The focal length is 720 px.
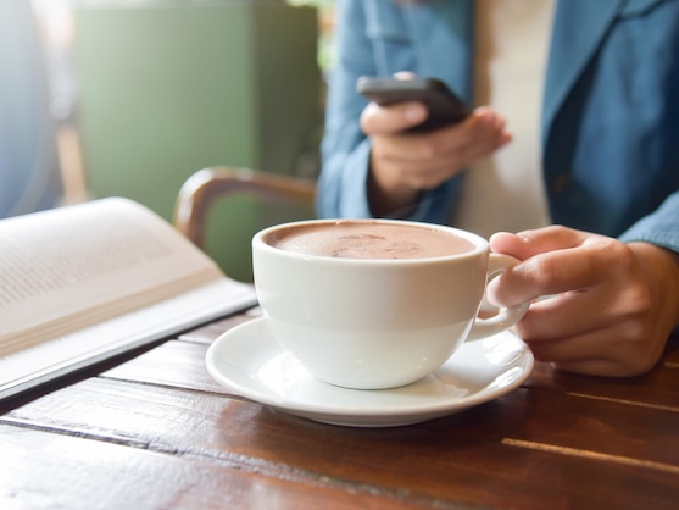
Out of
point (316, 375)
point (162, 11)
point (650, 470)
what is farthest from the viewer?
point (162, 11)

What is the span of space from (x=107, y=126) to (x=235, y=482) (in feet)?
5.48

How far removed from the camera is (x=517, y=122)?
1.07 metres

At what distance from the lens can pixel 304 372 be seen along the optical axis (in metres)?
0.46

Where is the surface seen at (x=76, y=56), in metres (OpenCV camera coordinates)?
(-0.69, -0.52, 1.85)

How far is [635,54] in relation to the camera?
94cm

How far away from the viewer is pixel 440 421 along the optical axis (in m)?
0.41

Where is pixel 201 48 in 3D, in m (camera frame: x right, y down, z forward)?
(-0.34, -0.50, 1.73)

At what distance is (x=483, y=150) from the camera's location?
35.0 inches

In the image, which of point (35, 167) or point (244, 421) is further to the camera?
point (35, 167)

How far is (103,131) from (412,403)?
165cm

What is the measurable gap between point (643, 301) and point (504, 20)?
665 mm

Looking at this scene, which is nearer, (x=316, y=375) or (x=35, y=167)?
(x=316, y=375)

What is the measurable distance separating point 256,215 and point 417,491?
148 cm

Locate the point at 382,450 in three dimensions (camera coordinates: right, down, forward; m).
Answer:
(0.02, 0.10, 0.38)

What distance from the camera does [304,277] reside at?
0.39 m

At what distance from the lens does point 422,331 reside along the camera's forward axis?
402 millimetres

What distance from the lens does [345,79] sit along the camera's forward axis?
46.3 inches

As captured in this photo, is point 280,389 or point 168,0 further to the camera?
point 168,0

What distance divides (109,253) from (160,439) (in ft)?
1.03

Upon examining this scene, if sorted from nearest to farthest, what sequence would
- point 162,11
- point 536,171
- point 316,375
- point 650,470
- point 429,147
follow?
point 650,470, point 316,375, point 429,147, point 536,171, point 162,11

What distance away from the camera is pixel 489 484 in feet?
1.14

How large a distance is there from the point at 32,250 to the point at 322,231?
11.8 inches
